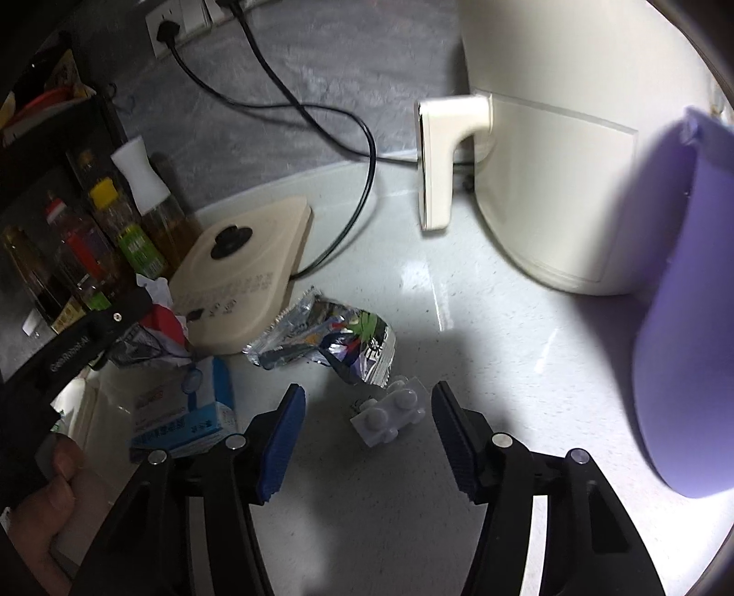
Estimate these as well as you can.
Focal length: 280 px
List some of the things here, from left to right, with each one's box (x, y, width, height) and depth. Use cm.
- crumpled snack wrapper: [108, 274, 84, 94]; 15.3 cm
- blue and white box: [130, 357, 107, 100]; 16.0 cm
- crumpled snack wrapper: [243, 287, 152, 100]; 15.3 cm

